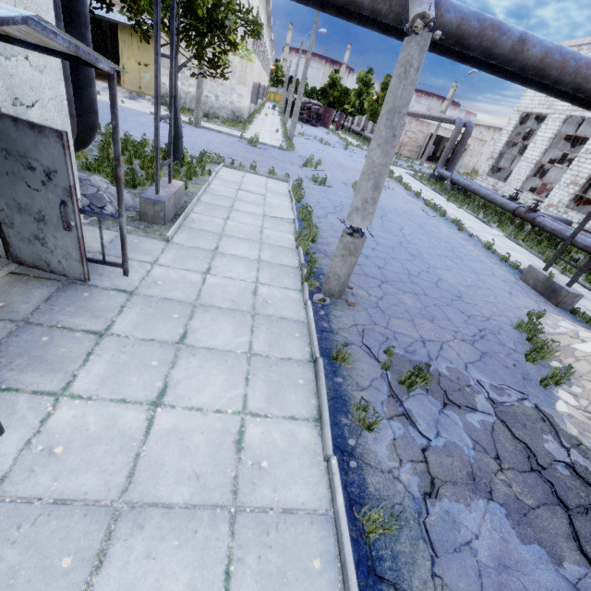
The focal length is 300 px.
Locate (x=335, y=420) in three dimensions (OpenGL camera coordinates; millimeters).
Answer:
(527, -1642, -3877)

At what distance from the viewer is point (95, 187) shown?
6.85 metres

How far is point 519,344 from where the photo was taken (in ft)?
22.1

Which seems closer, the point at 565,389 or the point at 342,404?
the point at 342,404

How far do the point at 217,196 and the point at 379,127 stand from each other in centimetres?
623

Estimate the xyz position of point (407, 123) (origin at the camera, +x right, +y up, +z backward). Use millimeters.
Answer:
(15864, 24351, -41781)

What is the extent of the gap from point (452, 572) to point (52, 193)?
6.30m

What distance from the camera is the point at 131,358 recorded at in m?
3.86

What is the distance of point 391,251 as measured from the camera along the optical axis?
9.60 metres

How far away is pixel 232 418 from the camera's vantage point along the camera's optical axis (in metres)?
3.54

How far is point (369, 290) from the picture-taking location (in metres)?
7.06

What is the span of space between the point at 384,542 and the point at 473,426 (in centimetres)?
241

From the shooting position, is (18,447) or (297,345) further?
(297,345)

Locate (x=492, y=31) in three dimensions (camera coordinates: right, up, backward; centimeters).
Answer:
(363, 485, -544)

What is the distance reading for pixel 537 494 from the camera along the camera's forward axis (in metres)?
3.74

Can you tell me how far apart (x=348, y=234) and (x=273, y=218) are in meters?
4.14

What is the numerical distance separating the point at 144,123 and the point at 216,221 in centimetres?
1275

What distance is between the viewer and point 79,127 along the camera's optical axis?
677cm

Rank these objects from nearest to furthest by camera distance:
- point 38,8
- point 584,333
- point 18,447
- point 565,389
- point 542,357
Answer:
1. point 18,447
2. point 38,8
3. point 565,389
4. point 542,357
5. point 584,333

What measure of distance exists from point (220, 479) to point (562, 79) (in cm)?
928

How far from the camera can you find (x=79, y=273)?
15.0 feet

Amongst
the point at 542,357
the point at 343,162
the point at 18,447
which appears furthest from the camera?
the point at 343,162
